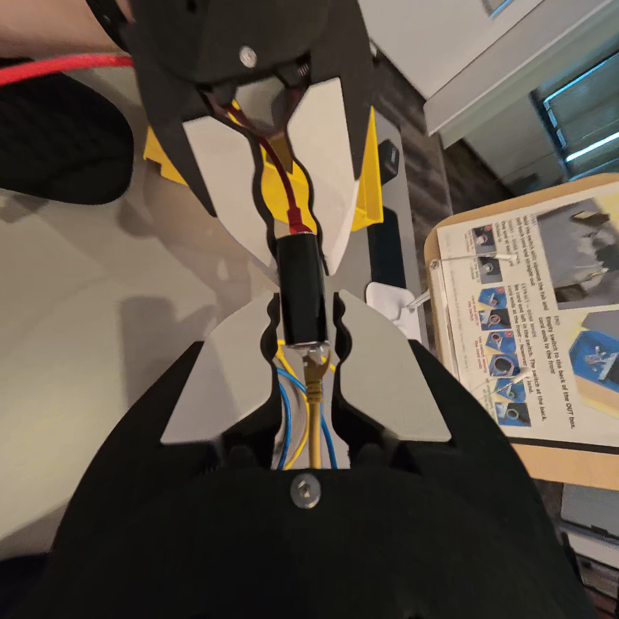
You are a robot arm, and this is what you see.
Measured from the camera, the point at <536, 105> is 307.6 centimetres away.
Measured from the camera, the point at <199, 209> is 32.3 centimetres away.
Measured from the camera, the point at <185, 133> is 11.3 centimetres away.
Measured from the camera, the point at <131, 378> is 24.8 centimetres away.
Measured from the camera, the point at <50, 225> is 23.5 centimetres away.
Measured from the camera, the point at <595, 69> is 277.7 centimetres away.
